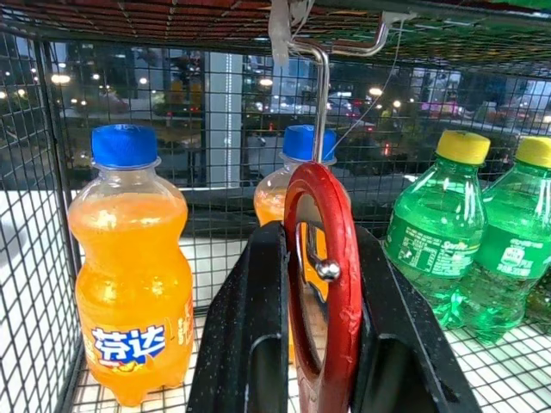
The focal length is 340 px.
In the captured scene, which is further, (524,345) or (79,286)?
(524,345)

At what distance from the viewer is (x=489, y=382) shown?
0.251 m

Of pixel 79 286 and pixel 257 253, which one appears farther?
pixel 79 286

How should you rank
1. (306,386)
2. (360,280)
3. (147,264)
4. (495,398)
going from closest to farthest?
(360,280) < (306,386) < (147,264) < (495,398)

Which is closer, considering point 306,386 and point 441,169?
point 306,386

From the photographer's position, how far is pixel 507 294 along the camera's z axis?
261mm

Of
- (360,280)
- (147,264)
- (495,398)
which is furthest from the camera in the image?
(495,398)

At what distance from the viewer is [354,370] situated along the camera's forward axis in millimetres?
61

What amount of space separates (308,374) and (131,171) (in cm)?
12.4

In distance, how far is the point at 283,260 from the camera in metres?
0.075

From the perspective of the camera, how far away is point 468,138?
22.1cm

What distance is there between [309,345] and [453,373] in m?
0.045

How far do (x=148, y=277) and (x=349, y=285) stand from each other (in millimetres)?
146

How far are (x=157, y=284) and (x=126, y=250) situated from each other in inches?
1.10

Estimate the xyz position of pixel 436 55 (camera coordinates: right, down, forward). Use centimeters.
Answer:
(12.4, -11.9, 26.2)

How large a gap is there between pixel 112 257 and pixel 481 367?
0.278 meters

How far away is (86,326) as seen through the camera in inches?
7.37

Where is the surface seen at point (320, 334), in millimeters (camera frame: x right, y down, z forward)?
(12, 33, 89)

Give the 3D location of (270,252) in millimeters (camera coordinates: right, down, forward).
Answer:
(-1, 10, 77)

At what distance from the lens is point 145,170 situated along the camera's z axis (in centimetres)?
17.0

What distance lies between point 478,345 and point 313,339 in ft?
0.858

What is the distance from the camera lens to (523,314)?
27.5 cm

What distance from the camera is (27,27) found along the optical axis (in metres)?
0.167
